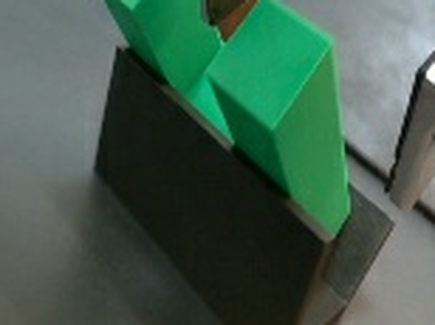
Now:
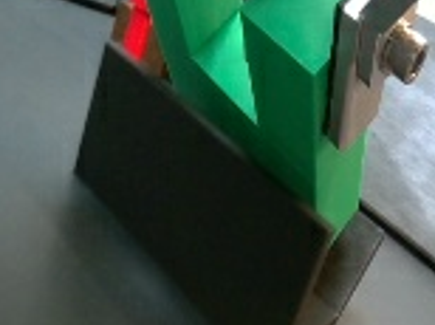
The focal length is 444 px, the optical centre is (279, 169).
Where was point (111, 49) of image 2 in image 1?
[123, 54]
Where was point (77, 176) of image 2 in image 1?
[97, 173]
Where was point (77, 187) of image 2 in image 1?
[97, 184]
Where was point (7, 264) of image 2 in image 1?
[30, 273]
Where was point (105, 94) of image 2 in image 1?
[119, 97]
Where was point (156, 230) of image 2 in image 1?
[169, 229]
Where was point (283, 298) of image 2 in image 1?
[285, 301]
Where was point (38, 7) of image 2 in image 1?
out of view
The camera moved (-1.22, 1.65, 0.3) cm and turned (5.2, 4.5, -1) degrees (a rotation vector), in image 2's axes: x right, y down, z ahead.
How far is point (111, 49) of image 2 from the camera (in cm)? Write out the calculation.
Match in image 1: (123, 54)
Lens distortion: small, but non-square pixels can throw off triangulation
Depth ≈ 18.9 cm
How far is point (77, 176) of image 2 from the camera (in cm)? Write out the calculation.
Match in image 1: (97, 173)
Lens distortion: small
Corrected for the turn = (97, 173) rotated by (-5.2, -4.5, 1) degrees = (53, 211)
Shift in y = 211 - 176 = 35 px
Pixels from centre = 211 - 169 = 42 px
Depth = (focal length · move down - pixels from centre · move ahead) / shift = (444 · 1.65 - 42 · 0.3) / 35 = (732.6 - 12.6) / 35 = 720 / 35 = 20.6 cm
